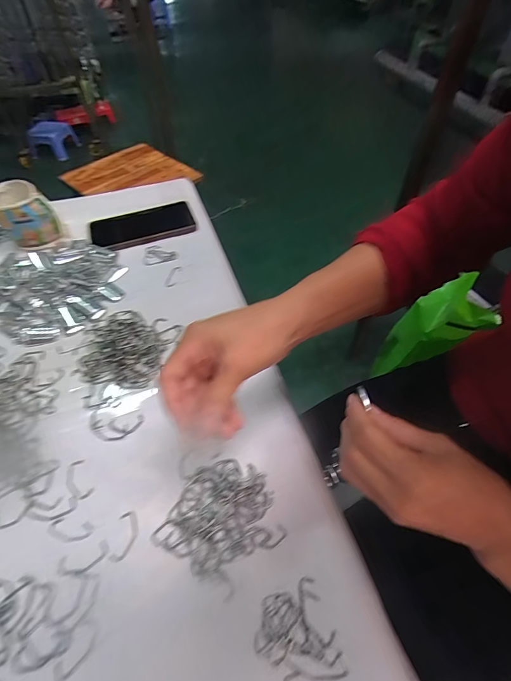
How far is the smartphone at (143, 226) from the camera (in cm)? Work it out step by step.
Edges: (90, 239), (193, 217)
Real span across the view ≈ 17.2 cm
Span in the image = √((193 - 90)² + (239 - 217)²) = 105 px
Focal length ≈ 360 px
Depth = focal length × real span / span in the image = 360 × 17.2 / 105 = 59.0 cm
